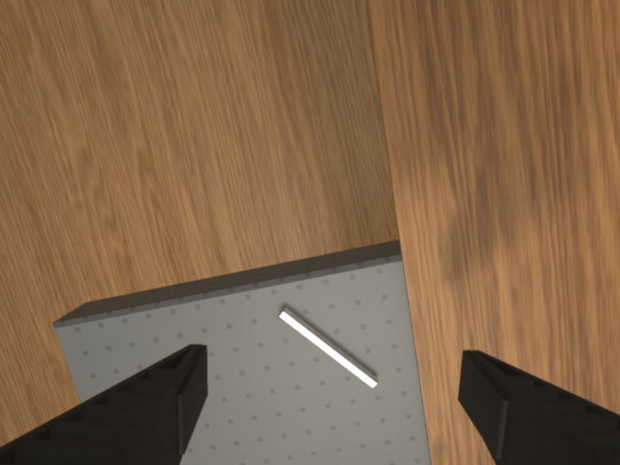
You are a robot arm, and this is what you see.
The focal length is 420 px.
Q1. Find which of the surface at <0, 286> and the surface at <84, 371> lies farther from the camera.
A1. The surface at <0, 286>

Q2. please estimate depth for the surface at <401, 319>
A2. About 16.1 cm

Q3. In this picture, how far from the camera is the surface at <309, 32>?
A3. About 97.9 cm

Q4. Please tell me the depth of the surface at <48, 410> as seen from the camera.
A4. About 122.5 cm

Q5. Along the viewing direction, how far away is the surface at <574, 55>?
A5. About 13.7 cm

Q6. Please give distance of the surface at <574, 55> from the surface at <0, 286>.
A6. About 139.4 cm

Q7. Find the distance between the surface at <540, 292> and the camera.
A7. About 15.3 cm

